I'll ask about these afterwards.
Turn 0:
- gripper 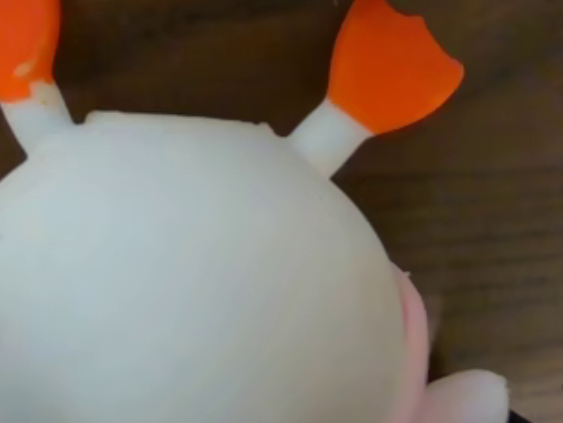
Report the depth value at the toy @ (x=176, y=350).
2 inches

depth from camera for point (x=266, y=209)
2 inches

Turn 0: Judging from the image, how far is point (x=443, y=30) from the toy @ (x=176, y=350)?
2 inches

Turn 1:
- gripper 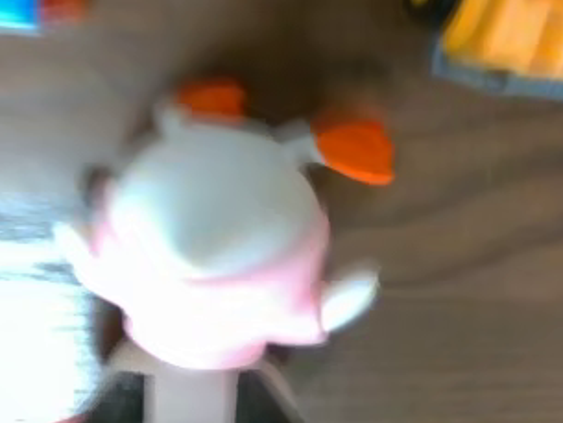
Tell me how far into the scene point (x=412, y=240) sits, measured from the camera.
7 inches

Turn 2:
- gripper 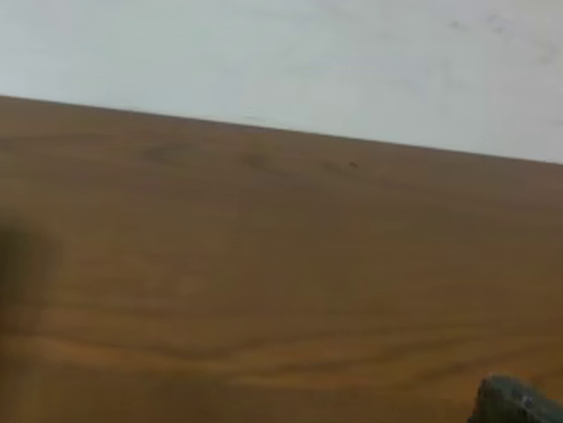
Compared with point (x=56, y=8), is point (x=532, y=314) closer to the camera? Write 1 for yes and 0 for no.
1

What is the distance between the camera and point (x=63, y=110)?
22 inches

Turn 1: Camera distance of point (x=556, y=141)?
7 inches

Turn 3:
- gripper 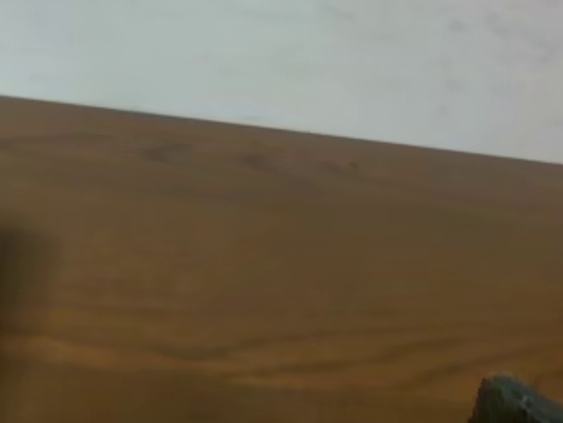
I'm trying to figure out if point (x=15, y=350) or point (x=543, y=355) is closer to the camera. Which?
point (x=15, y=350)

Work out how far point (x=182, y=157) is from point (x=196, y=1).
6 inches

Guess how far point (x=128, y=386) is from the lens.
12 inches

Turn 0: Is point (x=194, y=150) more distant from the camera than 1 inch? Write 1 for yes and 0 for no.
1

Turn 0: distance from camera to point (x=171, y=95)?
3 inches

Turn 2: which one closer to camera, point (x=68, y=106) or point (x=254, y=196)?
point (x=254, y=196)

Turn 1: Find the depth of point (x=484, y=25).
5 inches

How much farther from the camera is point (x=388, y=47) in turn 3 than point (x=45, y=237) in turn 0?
22 inches

